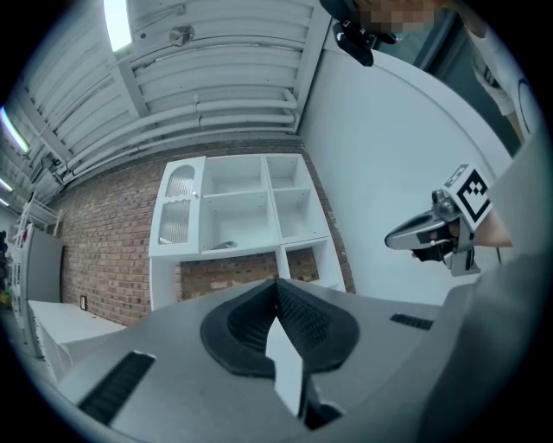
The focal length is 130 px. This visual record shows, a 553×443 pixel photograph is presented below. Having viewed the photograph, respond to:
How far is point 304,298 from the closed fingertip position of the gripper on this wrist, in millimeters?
35

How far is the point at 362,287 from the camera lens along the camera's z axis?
0.846 metres

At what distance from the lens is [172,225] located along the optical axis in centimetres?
60.3

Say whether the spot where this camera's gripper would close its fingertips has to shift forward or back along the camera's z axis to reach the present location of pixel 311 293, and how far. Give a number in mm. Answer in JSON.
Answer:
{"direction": "back", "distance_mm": 31}

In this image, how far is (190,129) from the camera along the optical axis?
1137 mm

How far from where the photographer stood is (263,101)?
3.328ft

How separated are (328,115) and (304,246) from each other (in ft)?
3.987

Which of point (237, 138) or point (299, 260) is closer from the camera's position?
point (299, 260)

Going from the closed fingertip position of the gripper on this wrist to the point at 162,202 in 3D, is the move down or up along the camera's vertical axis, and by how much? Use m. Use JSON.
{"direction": "up", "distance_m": 0.142}

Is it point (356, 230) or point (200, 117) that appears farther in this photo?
point (200, 117)

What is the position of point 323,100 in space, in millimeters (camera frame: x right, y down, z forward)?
(484, -1179, 1005)

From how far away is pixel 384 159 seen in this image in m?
0.612

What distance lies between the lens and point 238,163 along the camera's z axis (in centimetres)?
91.0

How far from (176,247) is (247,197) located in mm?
489

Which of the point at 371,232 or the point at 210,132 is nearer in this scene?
the point at 371,232

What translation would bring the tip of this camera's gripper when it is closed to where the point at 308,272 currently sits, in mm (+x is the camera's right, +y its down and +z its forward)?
(237, 356, 813)

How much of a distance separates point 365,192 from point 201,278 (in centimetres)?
129.3

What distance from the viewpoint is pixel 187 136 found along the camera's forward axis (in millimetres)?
1140

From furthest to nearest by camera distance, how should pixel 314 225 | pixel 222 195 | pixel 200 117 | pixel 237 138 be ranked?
pixel 237 138 → pixel 200 117 → pixel 314 225 → pixel 222 195

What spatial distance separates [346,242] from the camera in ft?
3.374

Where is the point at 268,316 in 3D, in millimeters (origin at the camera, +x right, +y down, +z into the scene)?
(-6, 82, 94)

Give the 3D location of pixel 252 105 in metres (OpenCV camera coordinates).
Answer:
(-0.219, -1.080, 1.021)

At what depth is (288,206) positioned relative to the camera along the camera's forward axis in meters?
1.019

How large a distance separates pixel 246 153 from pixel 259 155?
524mm

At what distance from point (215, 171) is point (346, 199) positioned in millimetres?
1071

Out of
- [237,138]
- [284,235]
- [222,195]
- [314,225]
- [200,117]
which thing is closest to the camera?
[222,195]

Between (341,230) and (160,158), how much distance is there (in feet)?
6.866
